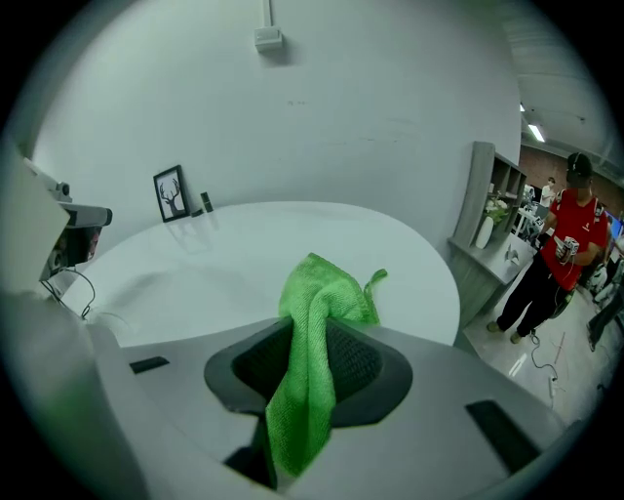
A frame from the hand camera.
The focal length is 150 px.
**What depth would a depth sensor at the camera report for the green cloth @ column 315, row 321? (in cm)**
9.9

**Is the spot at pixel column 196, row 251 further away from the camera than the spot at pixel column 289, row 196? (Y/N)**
N

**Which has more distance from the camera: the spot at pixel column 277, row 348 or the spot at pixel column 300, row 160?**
spot at pixel column 300, row 160

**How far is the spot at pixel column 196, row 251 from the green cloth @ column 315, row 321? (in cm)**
29.4

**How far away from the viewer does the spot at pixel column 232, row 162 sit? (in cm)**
45.1

